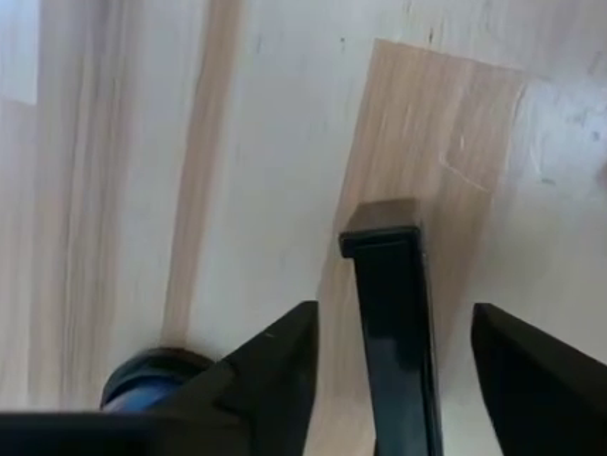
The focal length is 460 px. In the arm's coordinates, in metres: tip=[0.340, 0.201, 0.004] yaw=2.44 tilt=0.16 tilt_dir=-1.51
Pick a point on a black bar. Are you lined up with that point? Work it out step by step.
Black bar: at (392, 357)
Spot straight below the gripper: (396, 321)
Gap right in the picture: about -0.001 m
Gap up in the picture: about 0.002 m
Picture right, in the arm's axes = (cos(yaw), sin(yaw)) = (cos(2.44), sin(2.44)) = (-0.764, 0.645)
Picture up, in the arm's axes = (-sin(yaw), cos(yaw)) = (-0.645, -0.764)
Move = gap right * picture right + gap up * picture up = -0.001 * (-0.764, 0.645) + 0.002 * (-0.645, -0.764) = (-0.001, -0.002) m
New position = tip + move = (0.340, 0.201) + (-0.001, -0.002) = (0.339, 0.199) m
Length of the move = sqrt((-0.001)^2 + (-0.002)^2) = 0.002 m
Lined up (within 0.02 m)? 0.002 < 0.02, so yes
